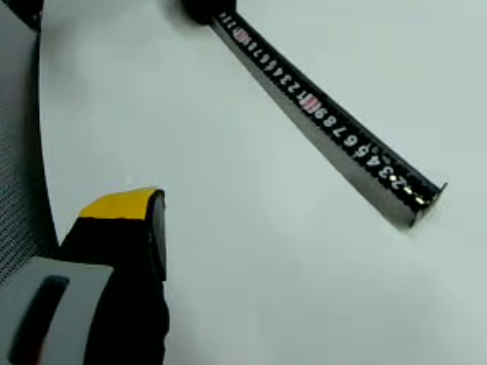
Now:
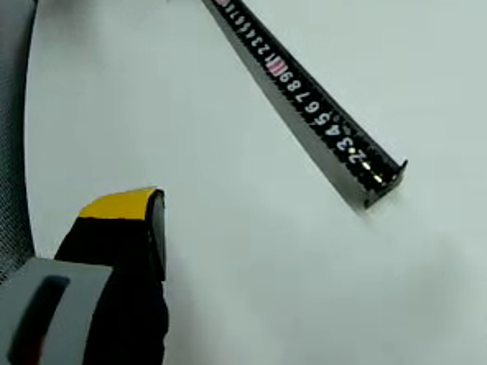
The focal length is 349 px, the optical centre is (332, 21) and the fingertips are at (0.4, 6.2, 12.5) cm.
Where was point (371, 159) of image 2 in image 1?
[411, 184]
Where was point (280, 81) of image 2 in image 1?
[316, 117]
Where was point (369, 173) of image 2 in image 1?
[411, 196]
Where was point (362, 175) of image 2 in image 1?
[406, 198]
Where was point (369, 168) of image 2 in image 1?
[410, 192]
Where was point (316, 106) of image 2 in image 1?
[354, 139]
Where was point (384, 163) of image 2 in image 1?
[423, 186]
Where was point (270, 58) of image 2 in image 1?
[302, 95]
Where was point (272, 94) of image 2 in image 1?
[308, 130]
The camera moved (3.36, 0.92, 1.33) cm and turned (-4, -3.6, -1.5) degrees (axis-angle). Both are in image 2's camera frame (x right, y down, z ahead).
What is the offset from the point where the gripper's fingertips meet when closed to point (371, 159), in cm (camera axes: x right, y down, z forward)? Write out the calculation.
Same point in image 1: (411, 184)
Lens distortion: too large to triangulate
Estimated depth ≈ 16.3 cm
Right of the camera ≈ 1.9 cm
Down from the camera ≈ 6.9 cm
Offset = (right, down, depth) - fingertips = (1.9, 6.9, 16.3) - (0.4, 6.2, 12.5) = (1.5, 0.7, 3.8) cm
Between the fingers? no
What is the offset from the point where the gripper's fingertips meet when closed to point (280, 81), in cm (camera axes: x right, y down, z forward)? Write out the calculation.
Same point in image 1: (316, 117)
Lens distortion: small
Corrected for the turn = (316, 117) rotated by (4, 3.6, 1.5) degrees = (336, 91)
Parallax in x = 336 - 280 = 56 px
Pixels from centre = 336 - 332 = 4 px
Depth = (focal length * move right - pixels from centre * move ahead) / parallax = (349 * 3.36 - 4 * 1.33) / 56 = (1172.64 - 5.32) / 56 = 1167.32 / 56 = 20.8 cm
Right of the camera = (x - centre x) * depth / focal length = (280 - 332) * 20.8 / 349 = -3.1 cm
Down from the camera = (y - centre y) * depth / focal length = (81 - 21) * 20.8 / 349 = 3.6 cm
Offset = (right, down, depth) - fingertips = (-3.1, 3.6, 20.8) - (0.4, 6.2, 12.5) = (-3.5, -2.6, 8.3) cm
Between the fingers? no
